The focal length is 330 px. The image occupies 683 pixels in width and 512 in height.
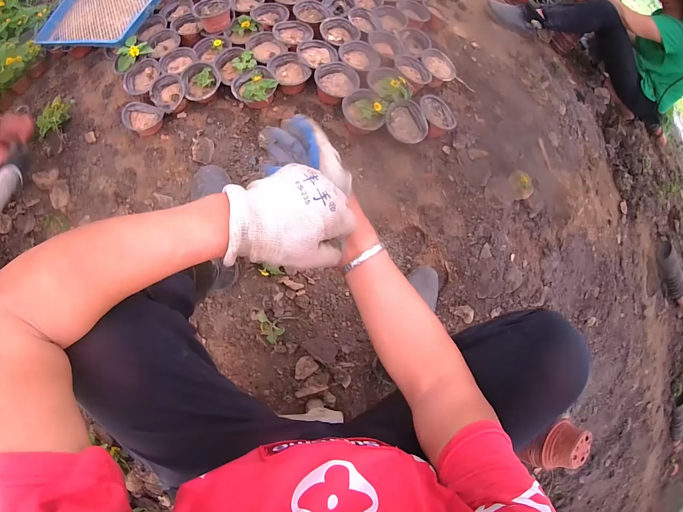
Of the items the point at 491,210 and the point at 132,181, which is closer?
the point at 132,181

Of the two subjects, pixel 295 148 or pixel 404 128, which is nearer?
pixel 295 148

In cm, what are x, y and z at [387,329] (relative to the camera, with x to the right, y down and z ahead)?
(5.0, 7.7, 33.9)

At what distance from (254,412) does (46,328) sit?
0.282 meters

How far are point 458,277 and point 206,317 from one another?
1.818 ft

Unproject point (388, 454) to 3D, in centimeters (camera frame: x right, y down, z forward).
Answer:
(5.1, 17.6, 25.7)

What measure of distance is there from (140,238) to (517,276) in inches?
30.19

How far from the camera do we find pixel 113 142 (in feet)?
2.108

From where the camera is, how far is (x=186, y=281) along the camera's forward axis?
0.345 metres

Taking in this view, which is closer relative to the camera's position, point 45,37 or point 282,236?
point 282,236

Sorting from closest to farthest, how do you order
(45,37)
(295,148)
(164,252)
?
(164,252)
(295,148)
(45,37)

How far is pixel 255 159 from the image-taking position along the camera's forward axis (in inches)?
26.73

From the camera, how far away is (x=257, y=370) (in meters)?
0.638

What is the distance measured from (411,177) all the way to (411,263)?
19.4 centimetres

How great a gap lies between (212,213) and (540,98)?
0.993m

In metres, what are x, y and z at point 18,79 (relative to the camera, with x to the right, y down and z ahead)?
(-0.964, -0.584, 0.531)

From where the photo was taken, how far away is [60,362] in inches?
6.08

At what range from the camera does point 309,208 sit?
10.13 inches

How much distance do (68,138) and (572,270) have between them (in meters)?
1.421

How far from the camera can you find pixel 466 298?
715 mm

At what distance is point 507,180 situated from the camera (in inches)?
28.83

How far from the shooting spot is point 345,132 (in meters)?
0.727

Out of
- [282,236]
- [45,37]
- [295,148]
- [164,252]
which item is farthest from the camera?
[45,37]
